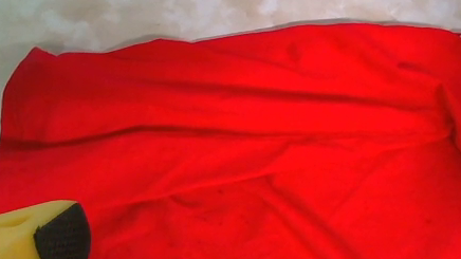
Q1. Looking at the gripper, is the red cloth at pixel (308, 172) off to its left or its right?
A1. Going by the photo, right.

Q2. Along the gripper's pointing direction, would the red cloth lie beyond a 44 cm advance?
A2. No

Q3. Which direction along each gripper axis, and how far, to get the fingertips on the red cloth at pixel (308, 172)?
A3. You'd move 1.2 cm to the right, 13.9 cm down and 18.7 cm forward.

